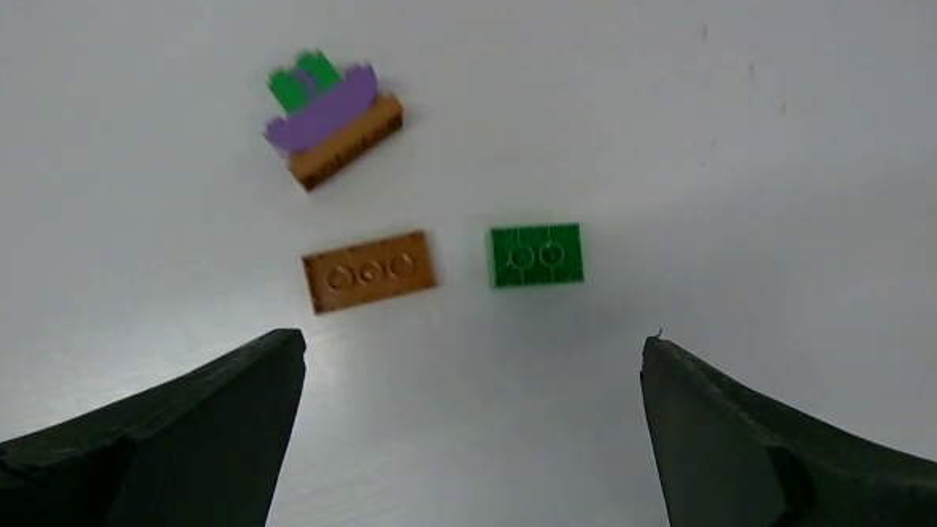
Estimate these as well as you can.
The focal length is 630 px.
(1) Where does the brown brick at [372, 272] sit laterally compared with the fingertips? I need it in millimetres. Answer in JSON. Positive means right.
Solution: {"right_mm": -58}
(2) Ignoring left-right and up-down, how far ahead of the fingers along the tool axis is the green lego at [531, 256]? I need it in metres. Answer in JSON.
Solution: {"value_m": 0.132}
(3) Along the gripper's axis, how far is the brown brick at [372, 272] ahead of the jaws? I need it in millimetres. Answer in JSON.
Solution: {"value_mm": 125}
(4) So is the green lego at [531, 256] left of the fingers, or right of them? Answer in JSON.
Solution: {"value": "right"}
